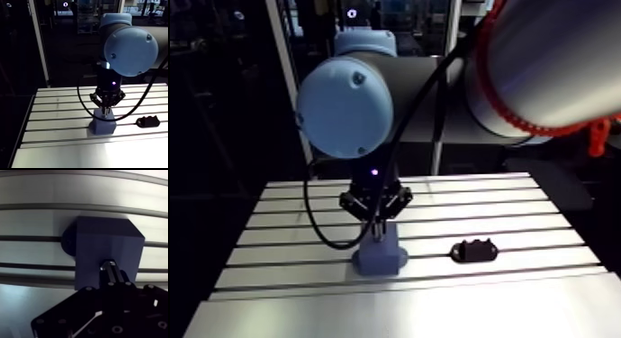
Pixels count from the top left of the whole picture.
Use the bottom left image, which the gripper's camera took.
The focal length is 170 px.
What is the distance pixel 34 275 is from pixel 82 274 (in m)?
0.118

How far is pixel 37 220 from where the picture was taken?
0.236 meters

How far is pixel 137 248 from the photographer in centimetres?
18.3

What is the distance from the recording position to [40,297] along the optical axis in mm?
290

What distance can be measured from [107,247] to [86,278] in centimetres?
4.5

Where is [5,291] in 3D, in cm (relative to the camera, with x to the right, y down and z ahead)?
(-14.2, 6.8, 28.3)

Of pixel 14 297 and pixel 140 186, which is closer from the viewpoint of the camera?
pixel 140 186

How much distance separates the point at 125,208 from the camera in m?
0.236

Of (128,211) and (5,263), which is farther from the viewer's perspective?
(5,263)

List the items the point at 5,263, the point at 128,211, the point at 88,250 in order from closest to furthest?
the point at 88,250 → the point at 128,211 → the point at 5,263

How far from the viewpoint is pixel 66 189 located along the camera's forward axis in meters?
0.218

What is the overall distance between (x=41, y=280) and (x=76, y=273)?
111 millimetres

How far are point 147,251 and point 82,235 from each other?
137mm

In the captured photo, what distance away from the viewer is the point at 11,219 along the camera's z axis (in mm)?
234

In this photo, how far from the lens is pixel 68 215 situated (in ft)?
0.769

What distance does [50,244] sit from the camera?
0.833 feet

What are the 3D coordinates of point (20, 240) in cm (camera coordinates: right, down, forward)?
(-9.8, -2.1, 25.3)
